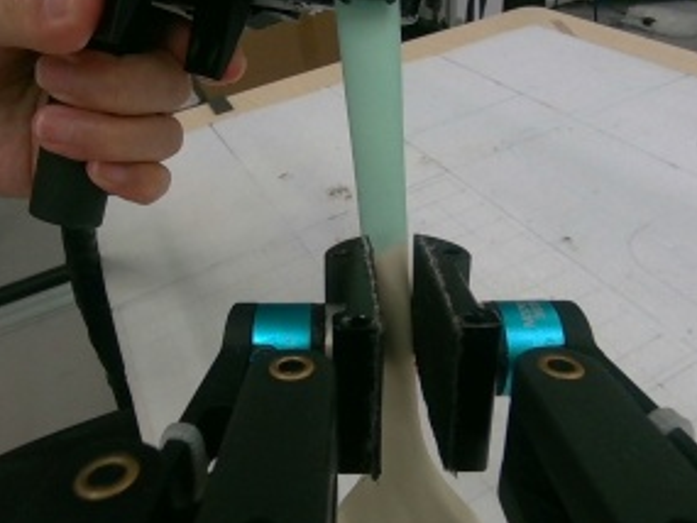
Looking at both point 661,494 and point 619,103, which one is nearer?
point 661,494

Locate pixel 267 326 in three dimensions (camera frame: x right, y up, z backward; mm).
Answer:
(-13, -10, -85)

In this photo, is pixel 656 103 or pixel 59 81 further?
pixel 656 103

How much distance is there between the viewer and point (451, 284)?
8.8cm

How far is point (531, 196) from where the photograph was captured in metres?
0.359

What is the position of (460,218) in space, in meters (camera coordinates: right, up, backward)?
(0.073, 0.028, -0.348)

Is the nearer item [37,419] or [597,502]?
[597,502]

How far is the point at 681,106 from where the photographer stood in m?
0.428

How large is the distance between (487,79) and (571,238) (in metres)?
0.243

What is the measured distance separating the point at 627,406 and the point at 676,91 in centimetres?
48.3

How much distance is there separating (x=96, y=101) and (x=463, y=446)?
0.554ft

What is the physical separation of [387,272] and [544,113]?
38.8 centimetres

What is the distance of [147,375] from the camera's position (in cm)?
27.6

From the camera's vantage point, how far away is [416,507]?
0.112 m

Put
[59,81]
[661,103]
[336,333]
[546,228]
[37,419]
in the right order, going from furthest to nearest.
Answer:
[37,419] > [661,103] > [546,228] > [59,81] > [336,333]

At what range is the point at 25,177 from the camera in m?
0.217

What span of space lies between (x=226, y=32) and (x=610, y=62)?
45.5cm

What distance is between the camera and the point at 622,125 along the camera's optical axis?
41.6 cm

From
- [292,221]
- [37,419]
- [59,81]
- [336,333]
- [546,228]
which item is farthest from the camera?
[37,419]

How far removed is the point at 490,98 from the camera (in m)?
0.475

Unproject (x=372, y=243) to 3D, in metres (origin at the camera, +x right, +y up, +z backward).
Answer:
(0.005, 0.004, -0.109)

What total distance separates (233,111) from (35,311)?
1021 mm

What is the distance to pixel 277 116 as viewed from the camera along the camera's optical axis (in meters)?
0.495
